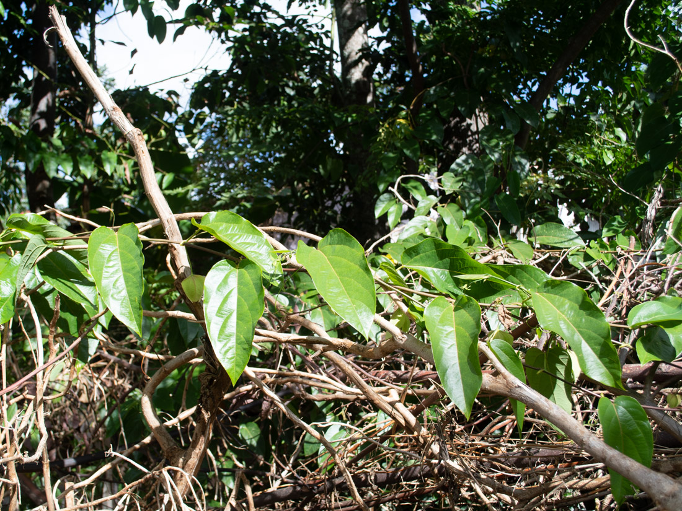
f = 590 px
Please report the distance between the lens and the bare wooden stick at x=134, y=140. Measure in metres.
0.711
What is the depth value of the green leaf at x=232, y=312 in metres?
0.567
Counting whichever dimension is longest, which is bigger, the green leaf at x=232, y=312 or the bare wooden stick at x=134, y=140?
bare wooden stick
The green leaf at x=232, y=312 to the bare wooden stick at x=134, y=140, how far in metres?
0.281
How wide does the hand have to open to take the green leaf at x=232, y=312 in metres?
0.055
